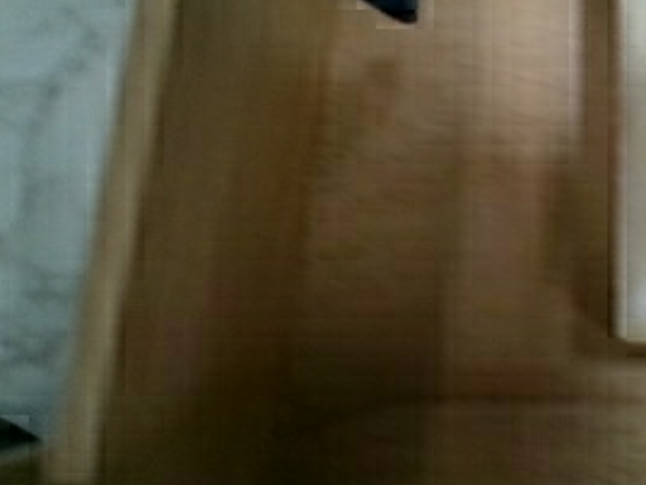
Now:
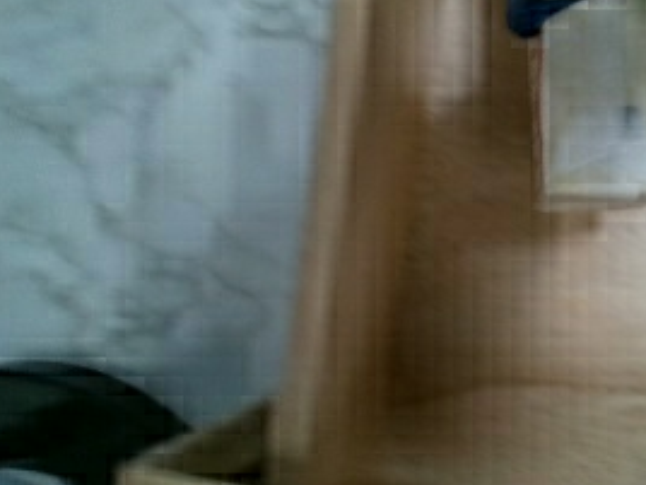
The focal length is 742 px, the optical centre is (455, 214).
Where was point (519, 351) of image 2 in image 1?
[423, 366]
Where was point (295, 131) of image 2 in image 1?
hidden
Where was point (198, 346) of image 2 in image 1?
hidden
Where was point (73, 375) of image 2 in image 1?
out of view
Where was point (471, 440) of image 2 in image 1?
[369, 472]
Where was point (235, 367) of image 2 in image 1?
hidden
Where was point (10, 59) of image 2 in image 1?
out of view
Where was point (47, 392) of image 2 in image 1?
out of view
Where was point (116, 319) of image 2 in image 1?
out of view
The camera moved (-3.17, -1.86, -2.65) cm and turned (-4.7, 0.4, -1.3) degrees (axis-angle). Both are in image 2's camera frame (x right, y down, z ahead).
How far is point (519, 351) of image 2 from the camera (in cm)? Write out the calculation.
Same point in image 1: (423, 366)
Lens distortion: small
Without the rotation = (423, 366) rotated by (4.7, -0.4, 1.3) degrees = (416, 303)
Disparity in x = 416 − 519 = -103 px
Pixels from centre = 416 − 455 = -39 px
Depth = (focal length × move right − pixels from centre × move ahead) / disparity = (742 × (-3.17) − (-39) × (-2.65)) / (-103) = (-2352.14 − 103.35) / (-103) = -2455.49 / (-103) = 23.8 cm
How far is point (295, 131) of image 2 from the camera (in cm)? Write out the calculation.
Same point in image 1: hidden, so can't triangulate
Estimated depth ≈ 27.8 cm
